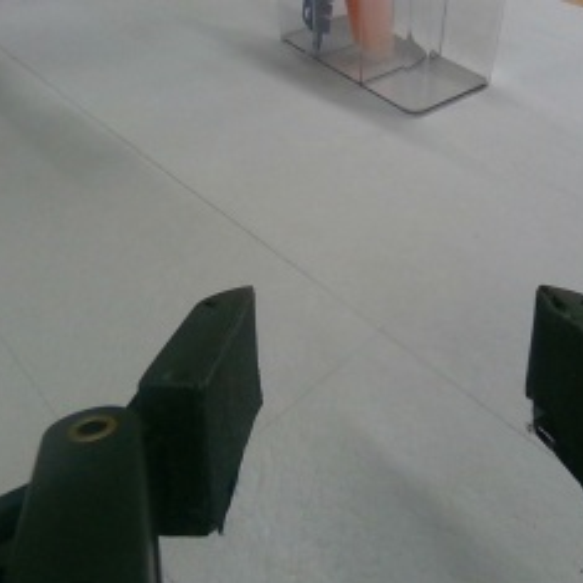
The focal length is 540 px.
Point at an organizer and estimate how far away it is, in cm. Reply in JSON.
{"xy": [410, 45], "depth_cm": 24.7}
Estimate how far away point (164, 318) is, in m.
0.186
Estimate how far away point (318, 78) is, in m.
0.298
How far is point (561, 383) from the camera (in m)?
0.089
